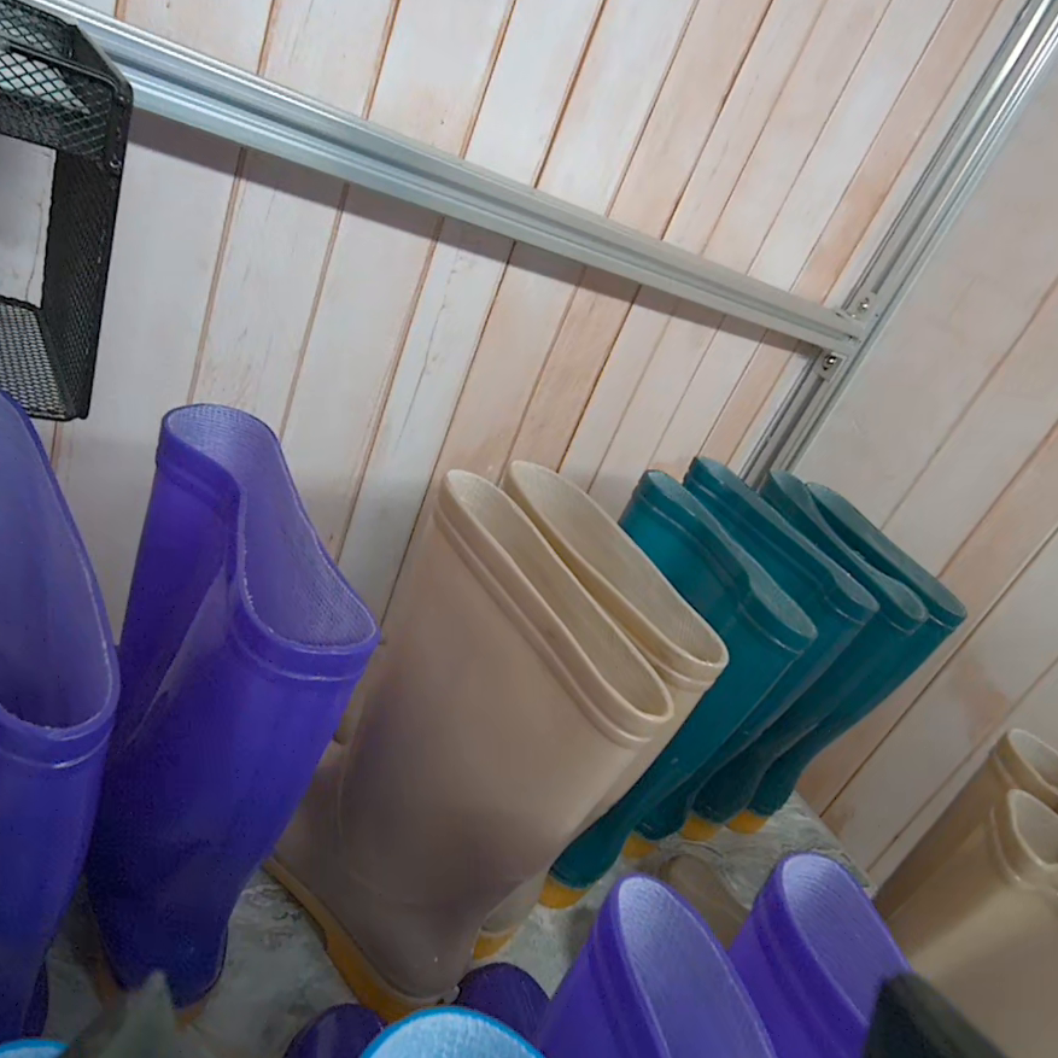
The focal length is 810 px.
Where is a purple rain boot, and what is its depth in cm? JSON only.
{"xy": [247, 624], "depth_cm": 27.5}
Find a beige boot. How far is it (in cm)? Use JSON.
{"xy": [521, 705], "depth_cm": 35.9}
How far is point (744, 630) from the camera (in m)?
0.47
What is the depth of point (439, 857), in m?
0.41
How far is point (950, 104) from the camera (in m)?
0.75
